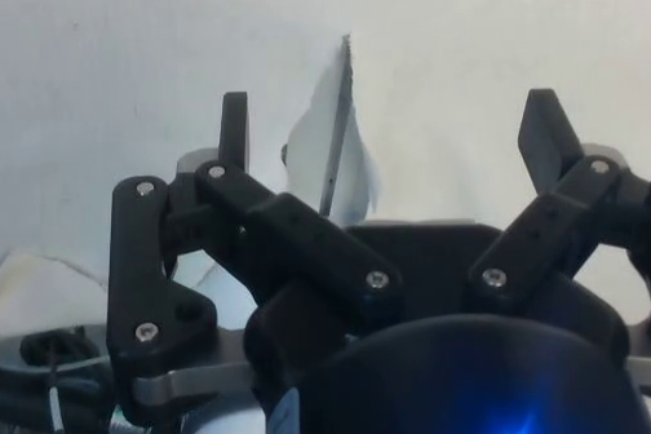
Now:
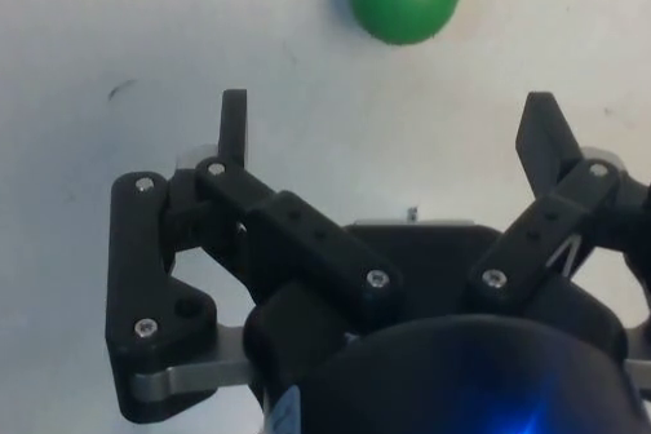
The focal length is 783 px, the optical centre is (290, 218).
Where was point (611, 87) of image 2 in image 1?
out of view
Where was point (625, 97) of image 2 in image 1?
out of view
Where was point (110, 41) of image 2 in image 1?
out of view
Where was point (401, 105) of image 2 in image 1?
out of view
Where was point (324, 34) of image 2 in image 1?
out of view
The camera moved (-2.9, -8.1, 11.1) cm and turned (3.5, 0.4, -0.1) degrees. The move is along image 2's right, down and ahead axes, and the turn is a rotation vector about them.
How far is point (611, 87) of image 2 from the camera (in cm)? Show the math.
Match in image 1: out of view, so can't triangulate
Depth by eye ≈ 35.9 cm
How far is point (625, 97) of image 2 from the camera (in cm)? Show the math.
Match in image 1: out of view, so can't triangulate
Depth by eye ≈ 36.3 cm
